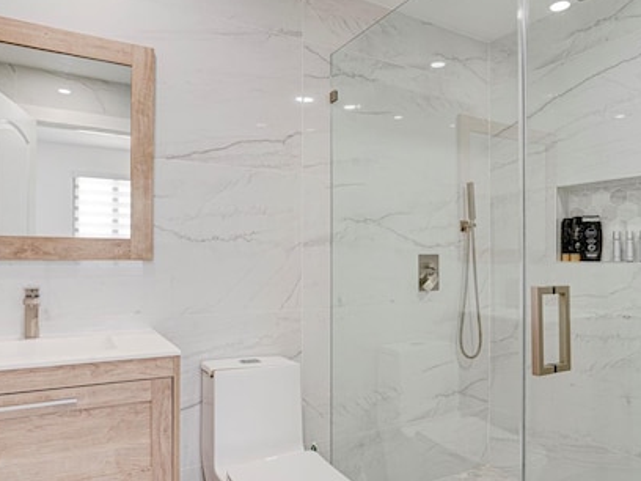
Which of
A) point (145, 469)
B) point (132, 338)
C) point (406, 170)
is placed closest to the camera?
point (145, 469)

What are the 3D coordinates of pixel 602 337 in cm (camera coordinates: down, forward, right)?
(30, 150, 85)

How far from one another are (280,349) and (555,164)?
1257mm

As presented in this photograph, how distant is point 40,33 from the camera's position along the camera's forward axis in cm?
163

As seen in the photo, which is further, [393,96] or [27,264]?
[393,96]

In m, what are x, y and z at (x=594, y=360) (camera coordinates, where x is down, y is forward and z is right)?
(0.37, 1.52, 0.84)

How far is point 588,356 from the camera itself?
153 centimetres

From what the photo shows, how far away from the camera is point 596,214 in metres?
1.50

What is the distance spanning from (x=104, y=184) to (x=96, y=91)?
13.2 inches

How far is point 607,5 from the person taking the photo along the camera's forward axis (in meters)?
1.47

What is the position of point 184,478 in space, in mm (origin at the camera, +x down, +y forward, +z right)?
(930, 1813, -531)

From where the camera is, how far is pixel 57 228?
5.35 ft

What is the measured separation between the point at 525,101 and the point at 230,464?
1.57 m

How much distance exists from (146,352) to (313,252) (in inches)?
37.9

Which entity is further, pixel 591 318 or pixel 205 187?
pixel 205 187

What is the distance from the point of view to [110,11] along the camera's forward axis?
5.81 ft

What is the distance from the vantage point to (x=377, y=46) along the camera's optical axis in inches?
82.7

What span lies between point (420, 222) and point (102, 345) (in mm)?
1235

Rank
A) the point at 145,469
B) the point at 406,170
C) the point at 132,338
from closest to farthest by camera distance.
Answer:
1. the point at 145,469
2. the point at 132,338
3. the point at 406,170

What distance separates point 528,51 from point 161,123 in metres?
1.29

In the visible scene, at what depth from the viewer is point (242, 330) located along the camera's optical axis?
1.97 m

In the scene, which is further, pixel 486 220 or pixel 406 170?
pixel 406 170

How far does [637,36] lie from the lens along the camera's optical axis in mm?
1440
